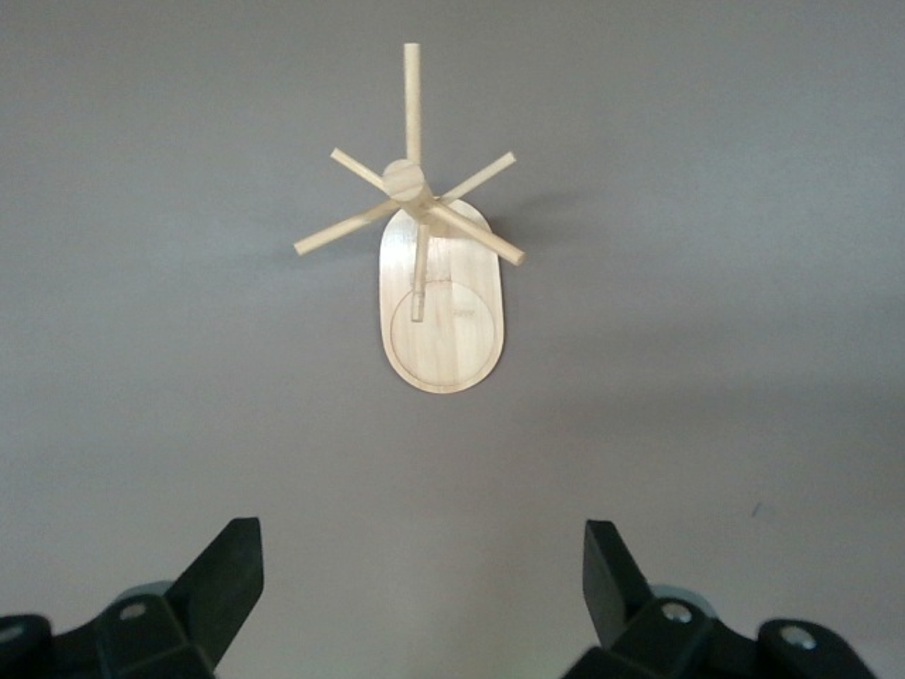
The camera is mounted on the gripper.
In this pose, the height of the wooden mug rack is 11.3 inches.
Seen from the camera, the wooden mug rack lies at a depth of 24.2 inches.
